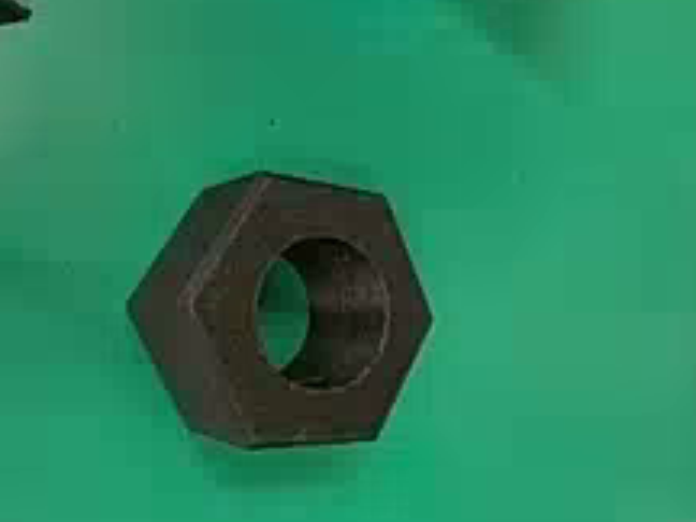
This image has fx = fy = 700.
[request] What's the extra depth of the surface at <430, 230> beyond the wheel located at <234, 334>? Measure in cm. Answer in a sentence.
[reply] I don't see a wheel.
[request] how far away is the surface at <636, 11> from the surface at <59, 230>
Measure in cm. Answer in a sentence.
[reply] The distance from the surface at <59, 230> to the surface at <636, 11> is 36.2 cm.
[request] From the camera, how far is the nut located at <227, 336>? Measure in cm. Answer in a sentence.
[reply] From the look of it, the nut located at <227, 336> is 20.3 cm from the camera.
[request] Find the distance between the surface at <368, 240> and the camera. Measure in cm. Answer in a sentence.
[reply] The surface at <368, 240> has a depth from the camera of 23.8 cm.
